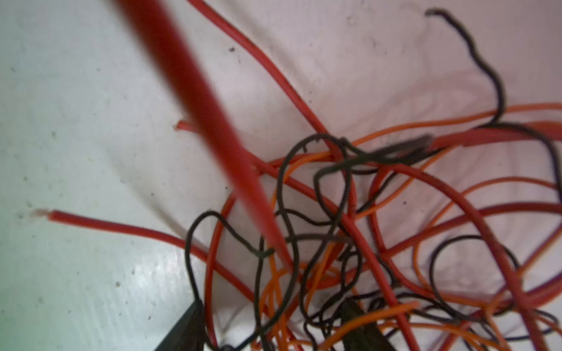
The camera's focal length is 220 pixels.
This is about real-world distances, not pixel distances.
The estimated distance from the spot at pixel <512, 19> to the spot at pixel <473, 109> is 3.1 centimetres.
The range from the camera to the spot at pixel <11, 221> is 8.3 centimetres.
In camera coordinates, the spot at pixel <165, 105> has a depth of 8.2 centimetres.
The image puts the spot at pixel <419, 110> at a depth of 9.1 centimetres.
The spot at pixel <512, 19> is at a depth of 8.9 centimetres.
